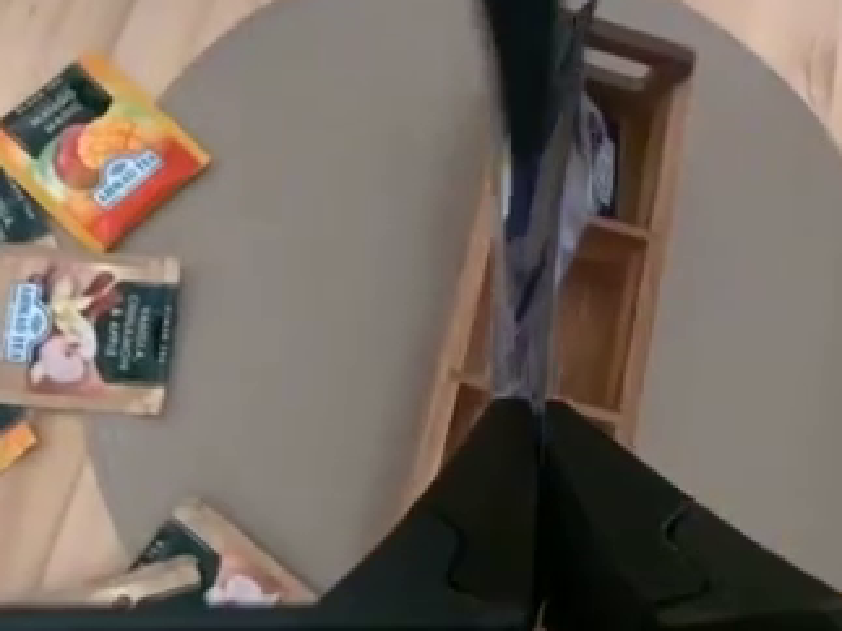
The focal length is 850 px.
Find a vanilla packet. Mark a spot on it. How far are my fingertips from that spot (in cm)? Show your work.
Where the fingertips would meet: pixel (533, 444), depth ~ 11.0 cm
Vanilla packet: pixel (79, 306), depth ~ 34.5 cm
Forward = object depth - fingertip depth = 34.5 - 11.0 = 23.5 cm
Right of the fingertips ~ -16.4 cm
Down from the fingertips ~ -1.5 cm
Straight-line distance = sqrt(forward**2 + right**2 + down**2) = sqrt(23.5**2 + (-16.4)**2 + (-1.5)**2) = 28.7 cm
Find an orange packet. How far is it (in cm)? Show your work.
Location: (87, 144)
Edges: (43, 202), (148, 97)
Apparent size = sqrt((148 - 43)**2 + (202 - 97)**2) = 148 px
True size ~ 6.4 cm
Distance from the camera = focal length * true size / apparent size = 850 * 6.4 / 148 = 36.8 cm
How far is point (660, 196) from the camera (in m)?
0.36
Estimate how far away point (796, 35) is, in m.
0.45
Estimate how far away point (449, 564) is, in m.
0.07
